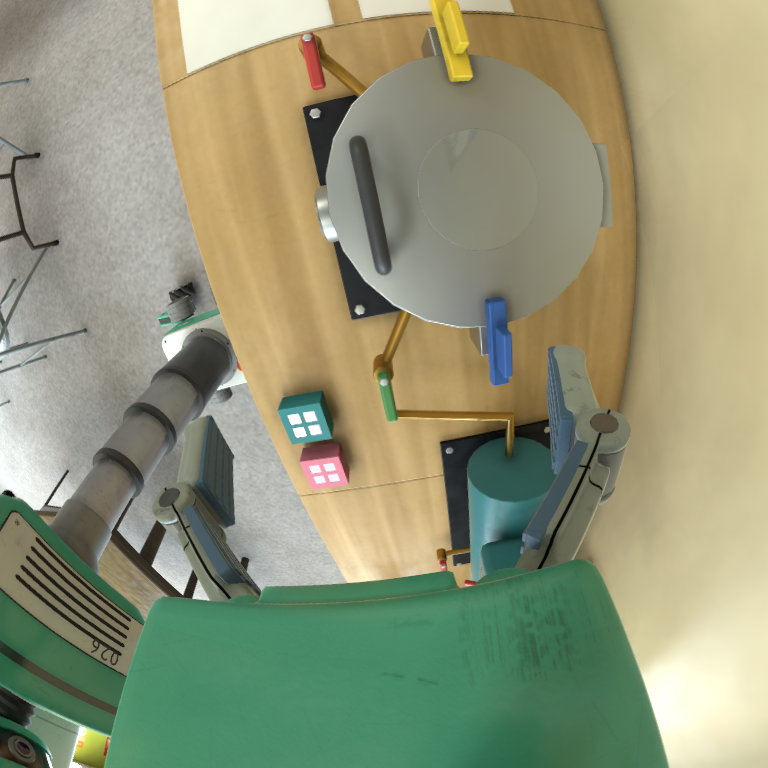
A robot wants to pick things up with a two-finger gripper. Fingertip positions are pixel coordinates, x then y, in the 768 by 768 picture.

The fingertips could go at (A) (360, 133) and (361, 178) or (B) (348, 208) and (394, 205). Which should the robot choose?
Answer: B

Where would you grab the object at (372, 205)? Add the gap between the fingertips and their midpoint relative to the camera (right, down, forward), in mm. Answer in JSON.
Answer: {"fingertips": [[347, 209], [394, 200]], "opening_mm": 34, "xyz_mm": [-9, -127, 227]}

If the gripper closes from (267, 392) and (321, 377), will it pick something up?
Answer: No

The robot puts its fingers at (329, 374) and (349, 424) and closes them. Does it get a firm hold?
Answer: No

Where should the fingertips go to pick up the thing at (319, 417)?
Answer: [[276, 404], [331, 396]]

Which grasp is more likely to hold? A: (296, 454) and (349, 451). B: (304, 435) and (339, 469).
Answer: A

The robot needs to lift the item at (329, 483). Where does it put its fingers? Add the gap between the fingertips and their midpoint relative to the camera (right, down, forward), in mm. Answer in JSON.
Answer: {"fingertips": [[312, 443], [351, 473]], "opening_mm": 89, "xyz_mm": [-84, 124, 564]}

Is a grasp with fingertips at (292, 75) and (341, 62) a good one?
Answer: Yes

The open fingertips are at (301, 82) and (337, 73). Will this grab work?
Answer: Yes

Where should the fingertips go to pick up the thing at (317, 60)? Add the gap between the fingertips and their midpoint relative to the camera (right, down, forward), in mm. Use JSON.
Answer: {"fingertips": [[299, 73], [334, 64]], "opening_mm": 36, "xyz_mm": [-68, -317, 247]}

